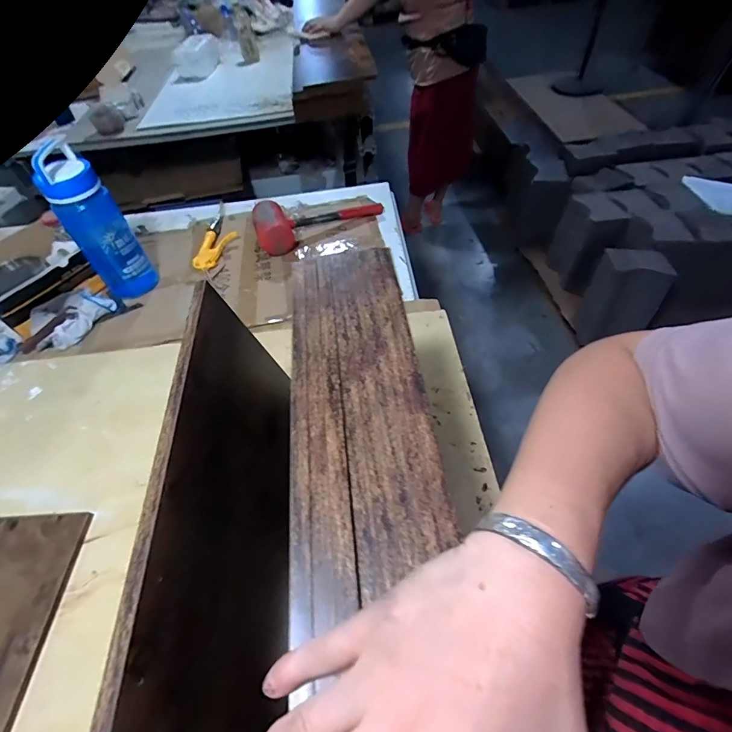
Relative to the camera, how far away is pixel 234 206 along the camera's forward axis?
1043 millimetres

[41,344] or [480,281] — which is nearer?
[41,344]

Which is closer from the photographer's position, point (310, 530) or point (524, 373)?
point (310, 530)

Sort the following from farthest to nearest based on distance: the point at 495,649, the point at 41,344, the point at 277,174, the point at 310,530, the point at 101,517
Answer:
the point at 277,174 > the point at 41,344 > the point at 101,517 > the point at 310,530 > the point at 495,649

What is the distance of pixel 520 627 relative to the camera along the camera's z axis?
0.571ft

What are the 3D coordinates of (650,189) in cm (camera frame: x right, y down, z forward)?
(105.0, -65.2, 149.2)

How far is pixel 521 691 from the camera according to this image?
16.3 cm

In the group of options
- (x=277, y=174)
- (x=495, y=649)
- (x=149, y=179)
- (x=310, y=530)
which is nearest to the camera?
(x=495, y=649)

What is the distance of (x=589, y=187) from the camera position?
161.0 centimetres

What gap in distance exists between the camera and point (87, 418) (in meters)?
0.703

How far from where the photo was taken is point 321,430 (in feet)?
0.938

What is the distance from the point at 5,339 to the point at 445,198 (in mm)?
2050

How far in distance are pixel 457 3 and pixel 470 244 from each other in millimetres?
1024

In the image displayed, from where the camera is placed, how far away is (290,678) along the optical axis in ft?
0.628

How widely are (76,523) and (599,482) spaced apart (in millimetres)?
641

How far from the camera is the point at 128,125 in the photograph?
1397mm

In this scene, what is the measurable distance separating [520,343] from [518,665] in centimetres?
171.8

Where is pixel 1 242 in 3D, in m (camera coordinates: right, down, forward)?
(-0.912, -0.309, 1.011)

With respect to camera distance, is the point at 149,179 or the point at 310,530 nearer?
the point at 310,530

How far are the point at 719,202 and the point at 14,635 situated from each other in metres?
2.159

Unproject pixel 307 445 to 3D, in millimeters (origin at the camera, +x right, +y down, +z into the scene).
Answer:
(-41, 55, 279)

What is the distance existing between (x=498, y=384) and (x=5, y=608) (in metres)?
1.574

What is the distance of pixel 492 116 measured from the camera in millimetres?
1933
